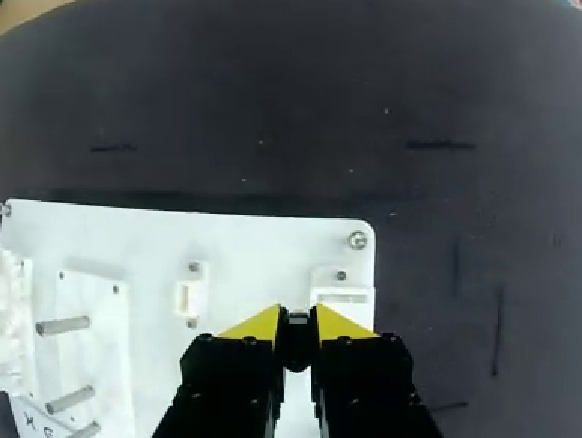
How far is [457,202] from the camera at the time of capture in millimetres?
168

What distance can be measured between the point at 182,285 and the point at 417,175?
0.465ft

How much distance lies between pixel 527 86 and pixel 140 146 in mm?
279

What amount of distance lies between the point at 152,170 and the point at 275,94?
0.302ft

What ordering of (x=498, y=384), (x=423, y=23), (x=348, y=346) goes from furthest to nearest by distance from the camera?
1. (x=423, y=23)
2. (x=498, y=384)
3. (x=348, y=346)

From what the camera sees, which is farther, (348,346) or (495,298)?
(495,298)

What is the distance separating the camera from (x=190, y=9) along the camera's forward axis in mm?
206

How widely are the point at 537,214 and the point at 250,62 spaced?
0.216m

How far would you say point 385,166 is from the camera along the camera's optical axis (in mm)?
175

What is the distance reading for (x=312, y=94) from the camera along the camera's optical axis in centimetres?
18.5

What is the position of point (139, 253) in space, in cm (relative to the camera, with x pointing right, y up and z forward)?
(-9.0, -2.2, 17.3)

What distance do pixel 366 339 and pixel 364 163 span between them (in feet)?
0.371

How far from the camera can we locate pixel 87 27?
21.9 centimetres

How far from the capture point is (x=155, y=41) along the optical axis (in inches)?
8.05

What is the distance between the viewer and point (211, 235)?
0.170 m

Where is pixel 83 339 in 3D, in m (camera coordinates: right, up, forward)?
(-0.134, -0.080, 0.163)

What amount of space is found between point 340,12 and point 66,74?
24.1 centimetres

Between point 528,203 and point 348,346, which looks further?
point 528,203

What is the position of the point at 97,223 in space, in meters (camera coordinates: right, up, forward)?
(-0.125, -0.005, 0.178)

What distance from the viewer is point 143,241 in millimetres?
174

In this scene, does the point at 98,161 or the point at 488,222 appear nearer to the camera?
the point at 488,222

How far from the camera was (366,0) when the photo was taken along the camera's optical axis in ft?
0.630

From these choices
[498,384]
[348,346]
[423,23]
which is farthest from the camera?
[423,23]
